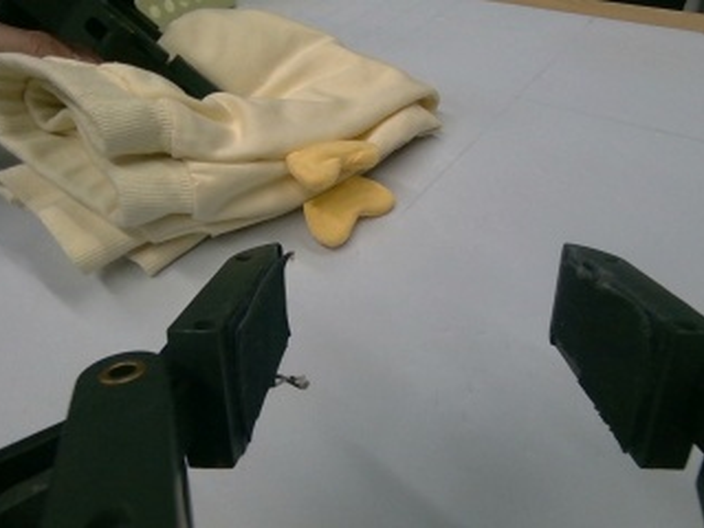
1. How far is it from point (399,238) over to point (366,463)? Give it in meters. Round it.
~0.10 m
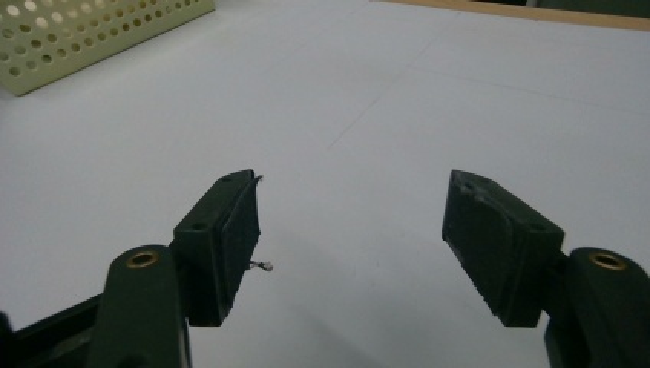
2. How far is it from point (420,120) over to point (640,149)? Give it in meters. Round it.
~0.13 m
